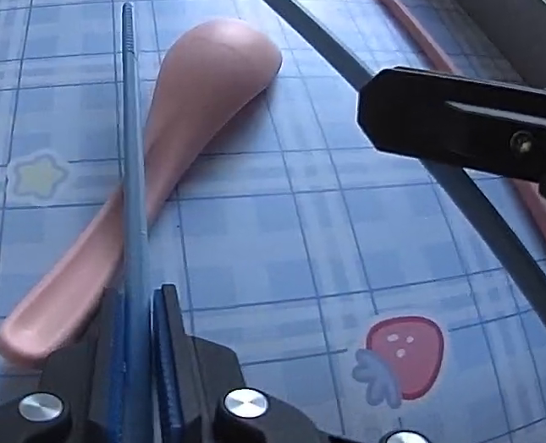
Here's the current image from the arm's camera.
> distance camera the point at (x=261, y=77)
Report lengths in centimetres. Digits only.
17
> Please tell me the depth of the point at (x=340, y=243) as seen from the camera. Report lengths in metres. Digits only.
0.15
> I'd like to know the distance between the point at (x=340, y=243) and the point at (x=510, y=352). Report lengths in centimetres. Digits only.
6
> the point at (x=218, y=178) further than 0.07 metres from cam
yes
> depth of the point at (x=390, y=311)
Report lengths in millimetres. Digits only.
145
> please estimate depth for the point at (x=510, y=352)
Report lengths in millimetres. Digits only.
145
